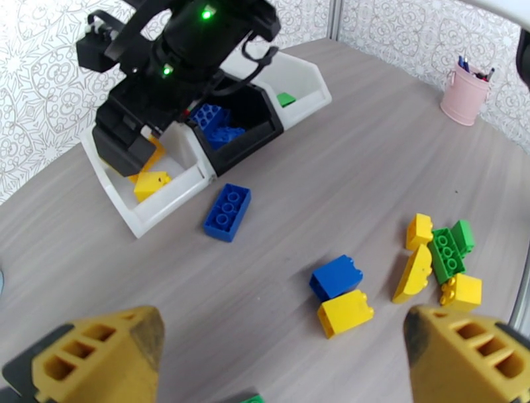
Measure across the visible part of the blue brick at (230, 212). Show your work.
Actual span ≈ 3.7 cm
Opposite edges: (213, 205), (242, 218)
Span in pixels = √((242 - 213)² + (218 - 205)²) = 32 px
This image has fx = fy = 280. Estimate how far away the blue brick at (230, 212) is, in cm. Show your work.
Distance from the camera = focal length × actual span / span in pixels = 280 × 3.7 / 32 = 32.4 cm
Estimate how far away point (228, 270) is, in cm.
28.1
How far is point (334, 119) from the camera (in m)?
0.457
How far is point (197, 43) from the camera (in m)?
0.161
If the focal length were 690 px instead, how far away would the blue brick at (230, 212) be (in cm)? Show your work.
Distance from the camera = focal length × actual span / span in pixels = 690 × 3.7 / 32 = 79.8 cm
